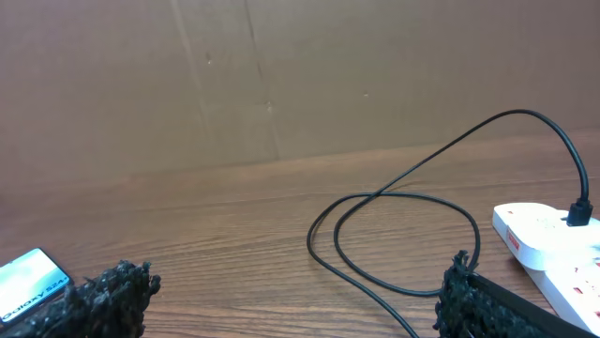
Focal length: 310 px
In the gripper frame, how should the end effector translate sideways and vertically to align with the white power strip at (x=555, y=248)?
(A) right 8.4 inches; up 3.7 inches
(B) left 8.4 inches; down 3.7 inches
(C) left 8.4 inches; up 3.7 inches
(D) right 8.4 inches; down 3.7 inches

D

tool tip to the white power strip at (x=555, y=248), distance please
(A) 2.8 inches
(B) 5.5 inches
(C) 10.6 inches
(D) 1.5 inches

C

